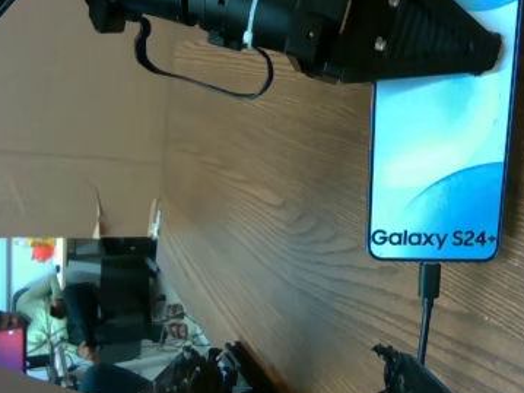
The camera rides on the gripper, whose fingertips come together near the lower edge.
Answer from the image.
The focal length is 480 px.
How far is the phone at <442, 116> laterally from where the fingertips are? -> Right by 71mm
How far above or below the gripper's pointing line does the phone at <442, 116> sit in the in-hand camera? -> Up by 9mm
